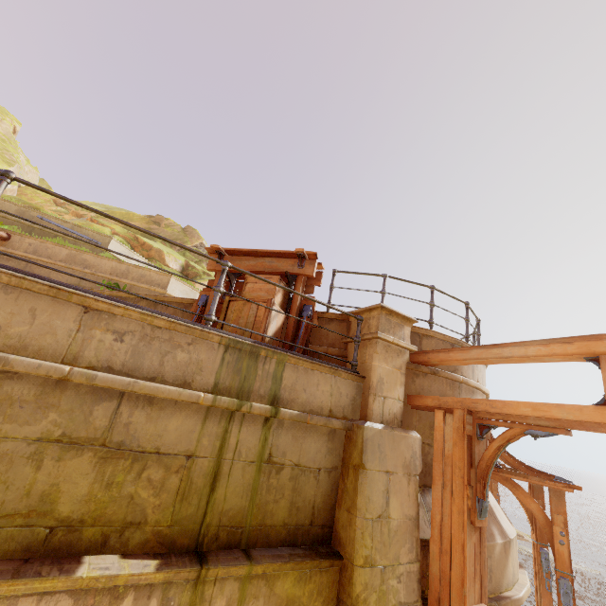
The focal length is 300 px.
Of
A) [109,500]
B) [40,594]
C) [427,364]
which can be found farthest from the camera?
[427,364]

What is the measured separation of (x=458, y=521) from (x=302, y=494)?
1978 mm

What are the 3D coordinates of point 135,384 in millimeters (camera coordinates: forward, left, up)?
(2838, 1565, -767)

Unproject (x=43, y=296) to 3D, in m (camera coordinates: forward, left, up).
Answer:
(2.71, 2.32, 0.06)

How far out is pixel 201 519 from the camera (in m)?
3.01

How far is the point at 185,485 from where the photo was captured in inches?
118

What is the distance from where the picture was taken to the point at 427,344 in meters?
5.40

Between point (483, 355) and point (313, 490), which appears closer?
point (313, 490)

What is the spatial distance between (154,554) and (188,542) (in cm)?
30

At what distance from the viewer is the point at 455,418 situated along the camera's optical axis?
4195 millimetres

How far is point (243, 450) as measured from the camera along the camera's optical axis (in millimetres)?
3363

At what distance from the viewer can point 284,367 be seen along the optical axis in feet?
12.6

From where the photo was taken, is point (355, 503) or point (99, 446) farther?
point (355, 503)

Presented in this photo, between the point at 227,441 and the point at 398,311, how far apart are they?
3.05 m

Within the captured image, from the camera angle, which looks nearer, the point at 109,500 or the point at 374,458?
the point at 109,500

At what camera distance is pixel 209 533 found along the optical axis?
3027 mm

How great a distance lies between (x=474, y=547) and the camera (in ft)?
11.9

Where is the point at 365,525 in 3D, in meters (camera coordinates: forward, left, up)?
(3.47, -0.72, -2.56)

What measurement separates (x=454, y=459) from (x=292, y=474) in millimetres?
2189

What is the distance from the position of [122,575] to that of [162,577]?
0.33 m

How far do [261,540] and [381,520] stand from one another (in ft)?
4.64

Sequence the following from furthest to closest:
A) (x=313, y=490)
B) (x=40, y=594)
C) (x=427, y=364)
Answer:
(x=427, y=364) > (x=313, y=490) > (x=40, y=594)

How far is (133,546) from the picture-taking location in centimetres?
270
